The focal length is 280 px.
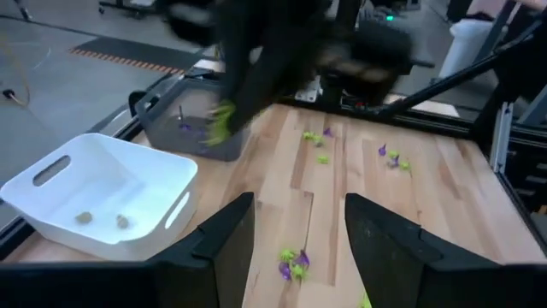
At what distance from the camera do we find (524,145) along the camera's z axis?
62.3 cm

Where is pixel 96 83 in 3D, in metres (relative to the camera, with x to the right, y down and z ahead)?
(-1.541, -0.627, 2.349)

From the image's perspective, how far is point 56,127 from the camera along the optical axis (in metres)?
1.86

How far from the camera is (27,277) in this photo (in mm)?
35

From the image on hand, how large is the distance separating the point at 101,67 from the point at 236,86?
9.860 ft

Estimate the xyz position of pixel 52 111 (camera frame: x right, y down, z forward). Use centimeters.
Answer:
(-161.8, -32.5, 198.2)

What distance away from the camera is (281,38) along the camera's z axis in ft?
0.55

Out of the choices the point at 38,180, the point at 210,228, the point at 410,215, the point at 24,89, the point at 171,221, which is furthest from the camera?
the point at 24,89

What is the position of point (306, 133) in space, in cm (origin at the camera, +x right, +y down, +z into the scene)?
(6.6, -4.9, 59.8)

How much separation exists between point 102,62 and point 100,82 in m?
0.45

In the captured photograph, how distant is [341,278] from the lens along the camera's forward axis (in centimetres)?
35.8

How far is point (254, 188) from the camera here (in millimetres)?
465

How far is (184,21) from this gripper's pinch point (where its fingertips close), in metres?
0.17

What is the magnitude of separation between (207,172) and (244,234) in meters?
0.42

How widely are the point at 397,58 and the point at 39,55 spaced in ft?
11.62

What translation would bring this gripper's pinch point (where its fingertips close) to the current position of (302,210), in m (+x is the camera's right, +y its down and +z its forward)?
(0.033, 0.067, 0.330)

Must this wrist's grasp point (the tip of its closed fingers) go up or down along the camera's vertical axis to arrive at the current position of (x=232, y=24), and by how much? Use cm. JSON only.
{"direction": "up", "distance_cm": 10.0}

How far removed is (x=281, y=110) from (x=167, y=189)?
0.34m

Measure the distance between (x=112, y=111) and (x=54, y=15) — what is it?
2.61 m

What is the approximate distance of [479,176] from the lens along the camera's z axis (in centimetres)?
54.9

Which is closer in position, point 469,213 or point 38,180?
point 38,180

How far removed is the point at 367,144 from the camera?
59.7cm

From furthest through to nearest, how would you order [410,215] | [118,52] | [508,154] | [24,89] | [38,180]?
[118,52] > [24,89] > [508,154] > [410,215] > [38,180]

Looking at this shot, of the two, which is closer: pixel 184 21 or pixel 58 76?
pixel 184 21

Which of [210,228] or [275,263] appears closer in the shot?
[210,228]

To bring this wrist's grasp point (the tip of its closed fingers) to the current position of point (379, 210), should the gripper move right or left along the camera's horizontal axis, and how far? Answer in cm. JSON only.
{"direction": "right", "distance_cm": 2.3}

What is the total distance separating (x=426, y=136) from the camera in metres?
0.65
